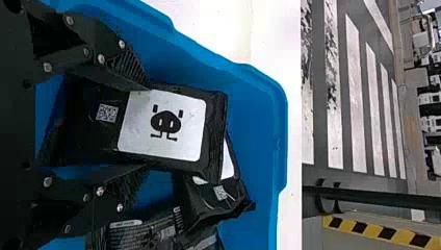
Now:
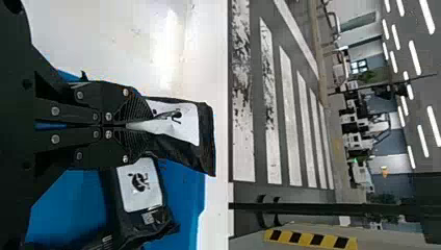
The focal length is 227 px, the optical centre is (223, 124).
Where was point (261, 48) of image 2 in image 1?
[324, 18]
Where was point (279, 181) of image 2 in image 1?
[340, 166]
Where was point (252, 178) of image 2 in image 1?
[311, 160]
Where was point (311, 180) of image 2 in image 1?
[378, 167]
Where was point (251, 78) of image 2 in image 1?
[311, 52]
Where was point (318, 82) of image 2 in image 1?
[393, 55]
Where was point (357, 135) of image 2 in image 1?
[439, 119]
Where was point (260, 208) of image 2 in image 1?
[320, 193]
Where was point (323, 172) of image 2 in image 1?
[394, 159]
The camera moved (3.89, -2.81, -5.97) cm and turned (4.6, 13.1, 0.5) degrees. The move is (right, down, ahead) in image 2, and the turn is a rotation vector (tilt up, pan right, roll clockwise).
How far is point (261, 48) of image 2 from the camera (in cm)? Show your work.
Match in image 1: (324, 18)
Lens distortion: small
With the camera's turn undone = (324, 18) rotated by (-4.6, -13.1, -0.5) degrees = (264, 45)
Shift in x = 264 - 261 = 3 px, too small to triangulate
Depth by eye ≈ 302.6 cm
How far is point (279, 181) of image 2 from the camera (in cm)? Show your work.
Match in image 1: (340, 166)
Lens distortion: small
With the camera's turn undone = (340, 166) rotated by (-4.6, -13.1, -0.5) degrees = (282, 180)
Shift in x = 282 - 279 = 3 px, too small to triangulate
Depth by eye ≈ 273.6 cm
